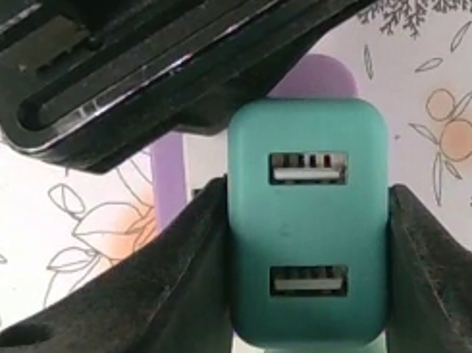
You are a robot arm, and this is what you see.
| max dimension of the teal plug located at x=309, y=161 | 3.9 centimeters |
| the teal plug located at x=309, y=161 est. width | 2.5 centimeters |
